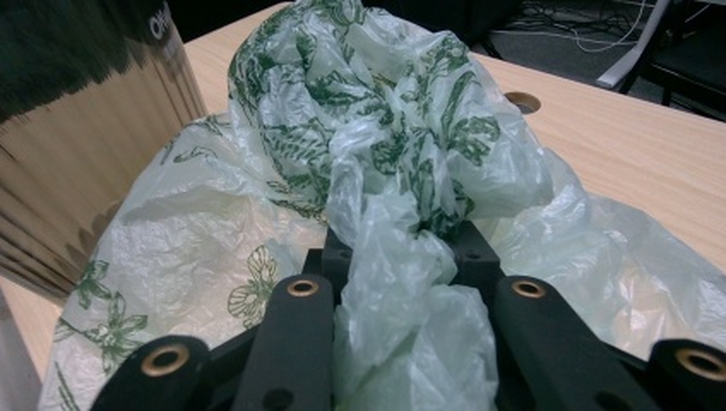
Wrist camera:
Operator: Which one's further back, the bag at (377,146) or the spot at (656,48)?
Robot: That's the spot at (656,48).
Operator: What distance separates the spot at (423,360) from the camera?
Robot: The depth is 2.6 inches.
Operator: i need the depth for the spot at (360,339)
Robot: 2.7 inches.
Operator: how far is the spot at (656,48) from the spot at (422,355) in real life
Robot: About 47.9 inches, straight-line.
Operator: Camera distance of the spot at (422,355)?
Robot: The camera is 2.6 inches from the spot at (422,355).
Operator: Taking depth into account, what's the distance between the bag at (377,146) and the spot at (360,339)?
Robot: roughly 2.1 inches
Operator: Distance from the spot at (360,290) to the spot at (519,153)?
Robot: My estimate is 2.2 inches.
